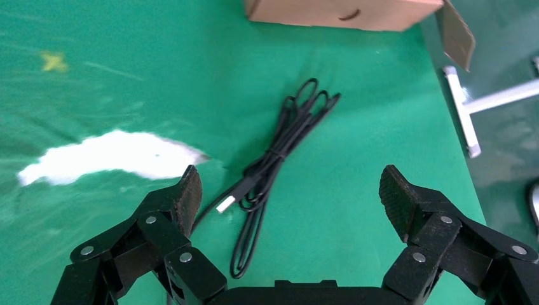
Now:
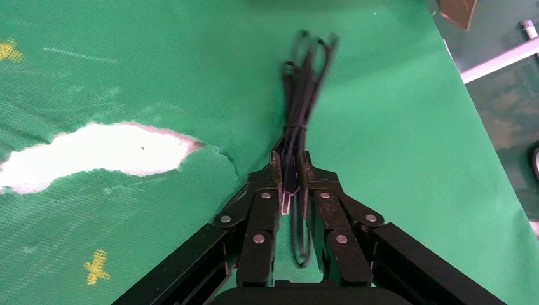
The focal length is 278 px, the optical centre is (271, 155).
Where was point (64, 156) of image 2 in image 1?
[91, 156]
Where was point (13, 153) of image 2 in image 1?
[50, 149]
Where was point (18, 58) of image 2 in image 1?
[64, 70]
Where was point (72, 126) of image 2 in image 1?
[100, 131]
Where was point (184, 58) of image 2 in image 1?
[201, 80]
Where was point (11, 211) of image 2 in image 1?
[44, 198]
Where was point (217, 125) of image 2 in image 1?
[222, 142]
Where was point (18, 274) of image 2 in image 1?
[44, 251]
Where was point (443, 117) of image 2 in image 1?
[429, 153]
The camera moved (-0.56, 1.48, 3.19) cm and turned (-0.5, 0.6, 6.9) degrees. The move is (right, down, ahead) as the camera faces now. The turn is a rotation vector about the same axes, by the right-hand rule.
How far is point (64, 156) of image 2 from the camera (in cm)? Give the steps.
Same point in image 1: (91, 156)
Lens distortion: small
Corrected for the turn = (91, 156) rotated by (0.5, -0.6, -6.9) degrees = (88, 176)
Parallax in x = 88 - 64 = 24 px
Pixels from centre = 88 - 271 = -183 px
Depth = (focal length · move right - pixels from centre · move ahead) / parallax = (278 · (-0.56) - (-183) · 3.19) / 24 = (-155.68 - (-583.77)) / 24 = 428.09 / 24 = 17.8 cm
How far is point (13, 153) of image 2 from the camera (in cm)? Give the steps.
Same point in image 1: (50, 149)
Lens distortion: small
Corrected for the turn = (50, 149) rotated by (0.5, -0.6, -6.9) degrees = (46, 174)
Parallax in x = 46 - 13 = 33 px
Pixels from centre = 46 - 271 = -225 px
Depth = (focal length · move right - pixels from centre · move ahead) / parallax = (278 · (-0.56) - (-225) · 3.19) / 33 = (-155.68 - (-717.75)) / 33 = 562.07 / 33 = 17.0 cm
